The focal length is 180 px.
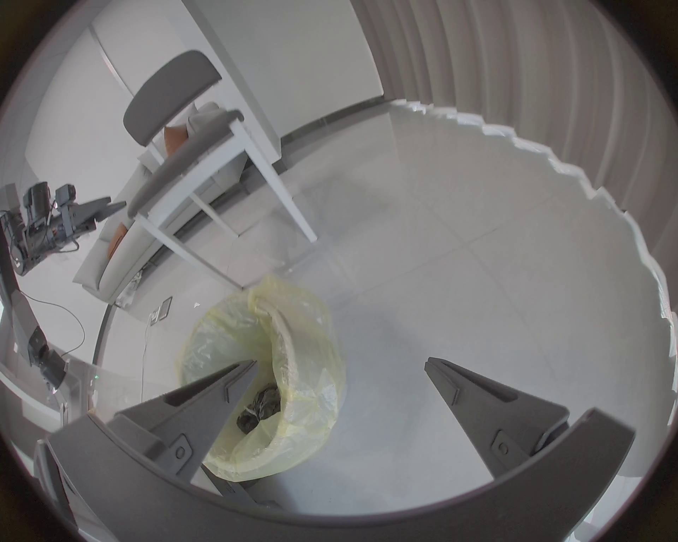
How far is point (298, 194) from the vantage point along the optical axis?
0.843 m

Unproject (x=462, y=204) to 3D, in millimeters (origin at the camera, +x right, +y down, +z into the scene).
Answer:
(374, -202, 467)

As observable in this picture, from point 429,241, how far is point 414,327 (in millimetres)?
232

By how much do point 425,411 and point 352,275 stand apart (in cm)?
35.3

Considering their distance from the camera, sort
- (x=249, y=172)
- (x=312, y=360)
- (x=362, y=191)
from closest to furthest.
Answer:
1. (x=312, y=360)
2. (x=362, y=191)
3. (x=249, y=172)

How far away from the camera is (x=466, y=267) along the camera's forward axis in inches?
14.79

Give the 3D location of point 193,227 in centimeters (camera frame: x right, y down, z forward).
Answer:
(-131.2, -40.7, 136.8)

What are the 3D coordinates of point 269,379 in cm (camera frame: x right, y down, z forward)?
(-14.4, 22.2, 33.3)

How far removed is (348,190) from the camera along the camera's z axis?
70.6 centimetres

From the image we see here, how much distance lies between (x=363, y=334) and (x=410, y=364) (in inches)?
4.71

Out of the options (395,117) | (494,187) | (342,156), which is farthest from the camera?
(395,117)

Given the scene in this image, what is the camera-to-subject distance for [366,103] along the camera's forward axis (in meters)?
1.388

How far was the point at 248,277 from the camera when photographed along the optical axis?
0.652 m

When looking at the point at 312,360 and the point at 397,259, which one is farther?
the point at 397,259

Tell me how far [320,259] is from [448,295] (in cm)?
36.3

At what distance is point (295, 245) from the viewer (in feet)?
2.108

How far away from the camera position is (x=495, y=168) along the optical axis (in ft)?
1.607

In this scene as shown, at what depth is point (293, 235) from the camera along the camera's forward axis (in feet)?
2.221

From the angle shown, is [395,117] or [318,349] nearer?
[318,349]

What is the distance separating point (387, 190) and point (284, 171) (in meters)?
0.819

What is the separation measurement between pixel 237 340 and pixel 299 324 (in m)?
0.155

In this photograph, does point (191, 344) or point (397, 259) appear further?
point (397, 259)

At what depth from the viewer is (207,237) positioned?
3.465 ft
